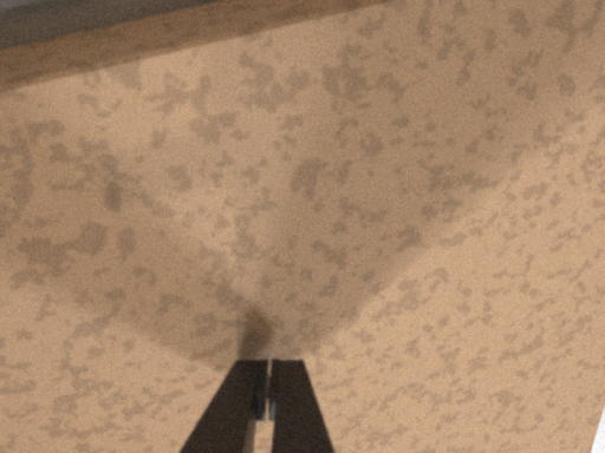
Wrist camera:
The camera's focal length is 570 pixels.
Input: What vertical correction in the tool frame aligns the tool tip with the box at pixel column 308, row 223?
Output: 4.0 centimetres up
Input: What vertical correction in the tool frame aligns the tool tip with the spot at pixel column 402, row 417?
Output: 3.2 centimetres down
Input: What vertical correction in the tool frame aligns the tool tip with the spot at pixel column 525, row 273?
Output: 1.7 centimetres up
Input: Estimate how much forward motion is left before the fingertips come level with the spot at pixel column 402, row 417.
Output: 2.3 centimetres
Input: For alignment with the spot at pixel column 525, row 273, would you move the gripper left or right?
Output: Right
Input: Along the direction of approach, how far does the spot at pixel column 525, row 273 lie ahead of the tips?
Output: 2.2 centimetres
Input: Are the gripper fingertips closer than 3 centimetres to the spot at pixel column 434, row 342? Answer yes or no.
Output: No
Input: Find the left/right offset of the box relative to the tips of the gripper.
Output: 0.9 centimetres right
